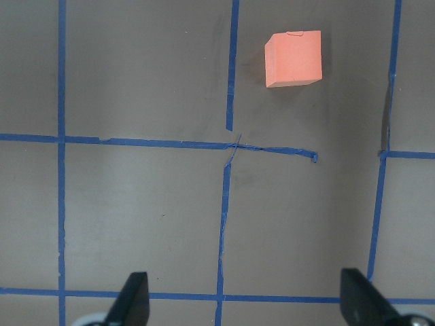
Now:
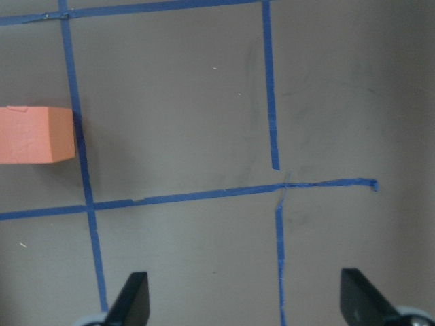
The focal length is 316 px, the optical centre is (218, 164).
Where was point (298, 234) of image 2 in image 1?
[242, 191]
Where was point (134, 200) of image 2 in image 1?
[100, 139]
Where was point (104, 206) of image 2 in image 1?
[73, 140]
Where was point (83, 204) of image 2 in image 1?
[56, 135]
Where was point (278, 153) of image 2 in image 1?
[233, 115]
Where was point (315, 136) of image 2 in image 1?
[267, 106]
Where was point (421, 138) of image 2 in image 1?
[360, 121]
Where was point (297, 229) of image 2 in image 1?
[241, 186]
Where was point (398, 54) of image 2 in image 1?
[348, 44]
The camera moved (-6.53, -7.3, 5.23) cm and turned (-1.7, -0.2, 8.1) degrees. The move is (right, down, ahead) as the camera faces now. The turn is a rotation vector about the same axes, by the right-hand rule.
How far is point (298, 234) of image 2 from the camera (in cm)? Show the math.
Same point in image 1: (242, 191)
Lens distortion: small
Without the rotation = (242, 191) rotated by (1.7, 0.2, -8.1) degrees = (246, 178)
Shift in y = 178 - 234 = -56 px
Pixels from centre = 178 - 164 = 14 px
Depth = (focal length * move down - pixels from centre * move ahead) / shift = (316 * (-7.3) - 14 * 5.23) / (-56) = (-2306.8 - 73.22) / (-56) = -2380.02 / (-56) = 42.5 cm
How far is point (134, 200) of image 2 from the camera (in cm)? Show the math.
Same point in image 1: (100, 139)
Lens distortion: small
Without the rotation = (100, 139) rotated by (1.7, 0.2, -8.1) degrees = (98, 146)
Shift in y = 146 - 200 = -54 px
Pixels from centre = 146 - 164 = -18 px
Depth = (focal length * move down - pixels from centre * move ahead) / shift = (316 * (-7.3) - (-18) * 5.23) / (-54) = (-2306.8 - (-94.14)) / (-54) = -2212.66 / (-54) = 41.0 cm
